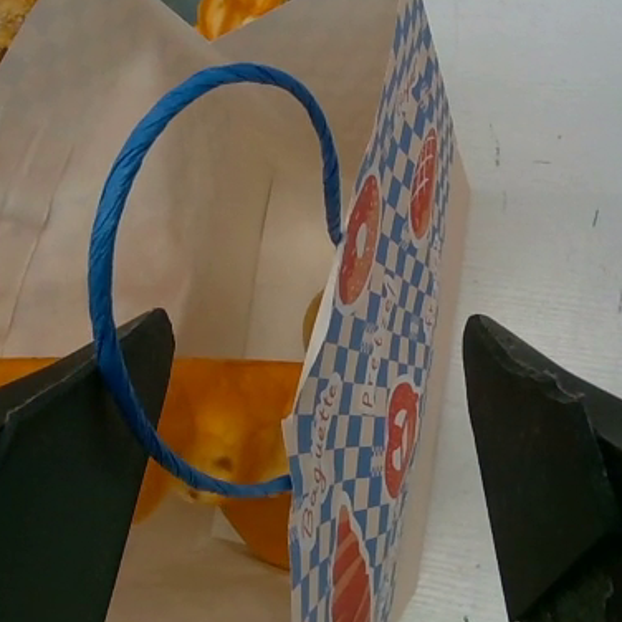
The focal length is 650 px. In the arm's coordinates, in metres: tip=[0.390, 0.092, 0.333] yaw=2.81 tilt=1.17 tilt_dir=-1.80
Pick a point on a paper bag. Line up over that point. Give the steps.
Paper bag: pixel (227, 247)
Going straight down, the gripper lands at: (438, 400)
Gap right in the picture: about -0.125 m
Gap up in the picture: about 0.092 m
Picture right, in the arm's axes = (cos(yaw), sin(yaw)) = (cos(2.81), sin(2.81)) = (-0.946, 0.326)
Picture up, in the arm's axes = (-sin(yaw), cos(yaw)) = (-0.326, -0.946)
Move = gap right * picture right + gap up * picture up = -0.125 * (-0.946, 0.326) + 0.092 * (-0.326, -0.946) = (0.088, -0.128) m
New position = tip + move = (0.390, 0.092) + (0.088, -0.128) = (0.478, -0.036) m
Length of the move = sqrt(0.088^2 + (-0.128)^2) = 0.155 m
Lined up to begin with (within 0.02 m)? 0.155 >= 0.02, so no
